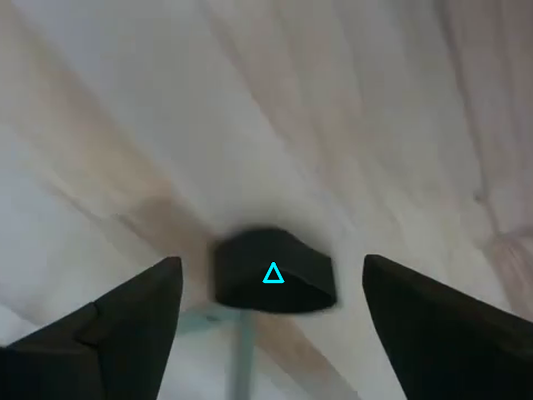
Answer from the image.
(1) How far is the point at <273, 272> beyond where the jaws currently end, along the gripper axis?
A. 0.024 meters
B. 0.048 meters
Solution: A.
